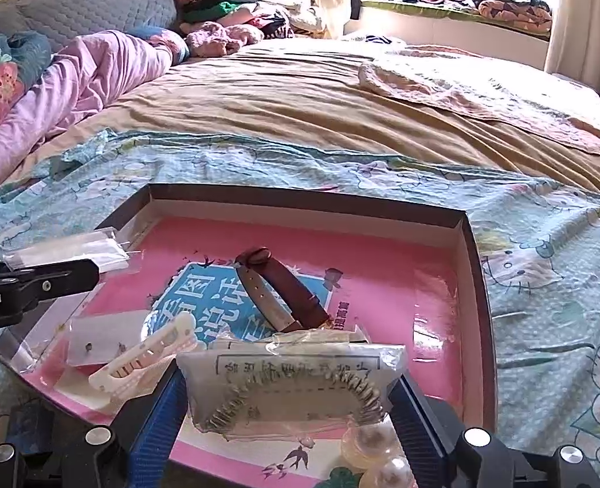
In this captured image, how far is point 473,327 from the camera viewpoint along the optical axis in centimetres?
19.6

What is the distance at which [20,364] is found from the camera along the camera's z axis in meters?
0.18

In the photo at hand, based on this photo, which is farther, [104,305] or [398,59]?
[398,59]

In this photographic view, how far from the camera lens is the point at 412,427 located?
0.264 feet

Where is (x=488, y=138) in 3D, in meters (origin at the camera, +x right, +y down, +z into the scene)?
(0.289, -0.168, 0.469)

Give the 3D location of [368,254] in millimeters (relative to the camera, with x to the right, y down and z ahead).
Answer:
(55, 8, 282)

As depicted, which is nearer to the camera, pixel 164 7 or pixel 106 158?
pixel 106 158

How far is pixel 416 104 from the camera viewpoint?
0.59 metres

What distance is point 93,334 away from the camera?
207mm

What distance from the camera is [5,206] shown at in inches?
16.58

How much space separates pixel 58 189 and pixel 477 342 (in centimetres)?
56.1

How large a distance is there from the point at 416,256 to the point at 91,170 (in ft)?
1.62

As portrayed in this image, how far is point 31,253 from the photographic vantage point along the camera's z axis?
0.17 meters

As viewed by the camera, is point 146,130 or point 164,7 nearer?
point 146,130

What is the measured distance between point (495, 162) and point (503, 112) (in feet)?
0.82

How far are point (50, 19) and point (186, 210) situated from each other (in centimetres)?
158.9

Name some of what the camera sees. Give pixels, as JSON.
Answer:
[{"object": "bagged silver chain", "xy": [296, 389]}]

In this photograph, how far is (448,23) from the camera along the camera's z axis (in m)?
2.06
